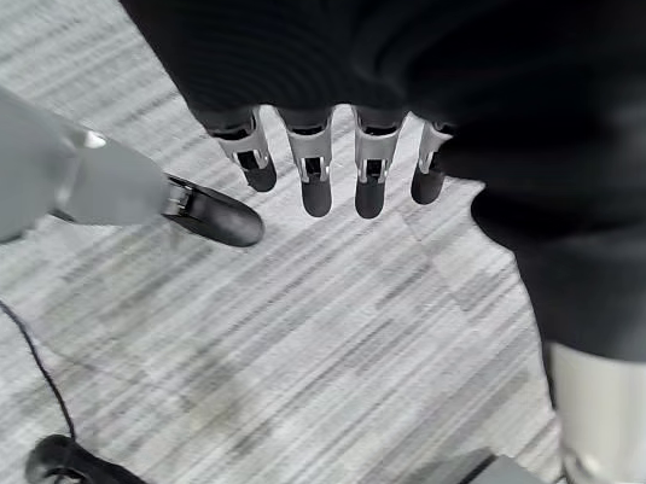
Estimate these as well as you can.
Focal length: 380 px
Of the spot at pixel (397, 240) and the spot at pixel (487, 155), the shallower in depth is the spot at pixel (487, 155).
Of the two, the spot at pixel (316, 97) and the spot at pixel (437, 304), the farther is the spot at pixel (437, 304).
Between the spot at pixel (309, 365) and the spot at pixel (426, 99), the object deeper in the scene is the spot at pixel (309, 365).
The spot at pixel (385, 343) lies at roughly 21.4 in from the camera.
